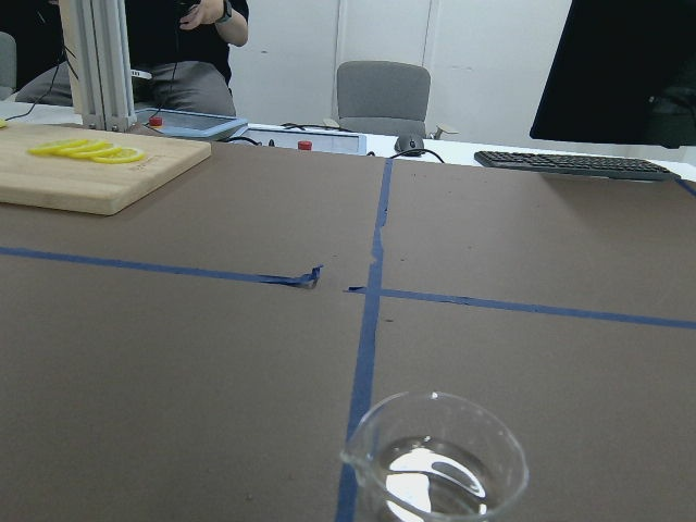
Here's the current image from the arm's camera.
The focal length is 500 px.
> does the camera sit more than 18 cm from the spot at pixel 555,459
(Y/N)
Y
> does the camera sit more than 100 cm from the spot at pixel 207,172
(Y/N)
N
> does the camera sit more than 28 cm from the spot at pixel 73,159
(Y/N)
Y
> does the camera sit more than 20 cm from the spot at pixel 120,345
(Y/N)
Y
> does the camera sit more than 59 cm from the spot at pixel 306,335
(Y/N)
N
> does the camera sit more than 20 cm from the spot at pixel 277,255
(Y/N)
Y
